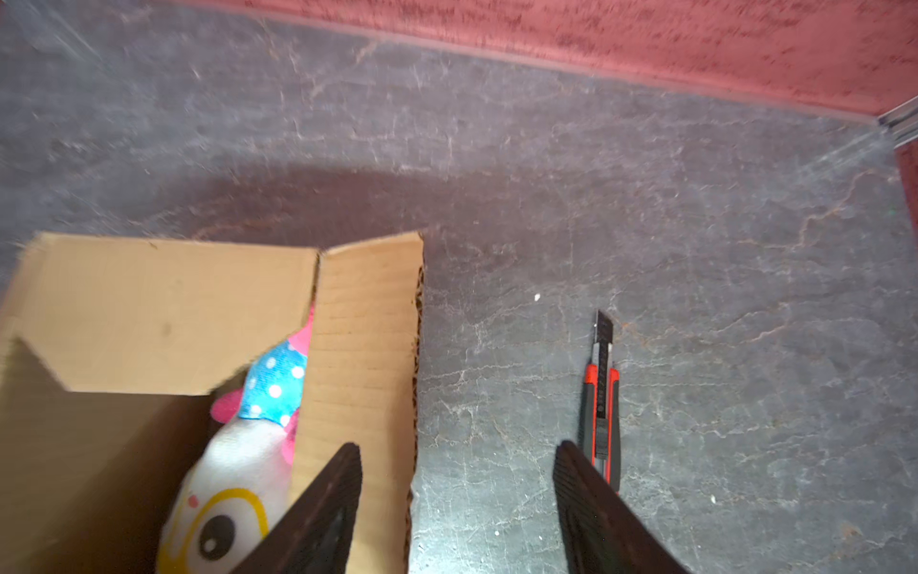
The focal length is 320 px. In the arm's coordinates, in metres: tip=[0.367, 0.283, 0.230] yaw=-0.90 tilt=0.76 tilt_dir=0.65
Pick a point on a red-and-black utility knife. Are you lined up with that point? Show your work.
Red-and-black utility knife: at (600, 441)
Where the gripper would land if it went straight down: (445, 408)
Gap right in the image ~ 0.138 m
Gap up in the image ~ -0.027 m
Image right, in the arm's axes = (cos(yaw), sin(yaw)) = (cos(-0.90), sin(-0.90)) = (0.622, -0.783)
Image up, in the arm's axes = (-sin(yaw), cos(yaw)) = (0.783, 0.622)
Move = gap right * image right + gap up * image up = 0.138 * (0.622, -0.783) + (-0.027) * (0.783, 0.622) = (0.065, -0.125) m
Target = tip + move = (0.367, 0.283) + (0.065, -0.125) = (0.432, 0.158) m
Distance to move = sqrt(0.065**2 + (-0.125)**2) = 0.141 m
Lined up (within 0.02 m)? 0.141 >= 0.02, so no
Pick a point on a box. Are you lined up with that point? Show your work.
Box: at (135, 324)
Where the gripper would land if it went straight down: (445, 408)
Gap right in the image ~ -0.138 m
Gap up in the image ~ 0.045 m
Image right, in the arm's axes = (cos(yaw), sin(yaw)) = (cos(-0.90), sin(-0.90)) = (0.622, -0.783)
Image up, in the arm's axes = (-sin(yaw), cos(yaw)) = (0.783, 0.622)
Move = gap right * image right + gap up * image up = -0.138 * (0.622, -0.783) + 0.045 * (0.783, 0.622) = (-0.051, 0.136) m
Target = tip + move = (0.367, 0.283) + (-0.051, 0.136) = (0.316, 0.419) m
Distance to move = sqrt((-0.051)**2 + 0.136**2) = 0.145 m
Lined up (within 0.02 m)? 0.145 >= 0.02, so no
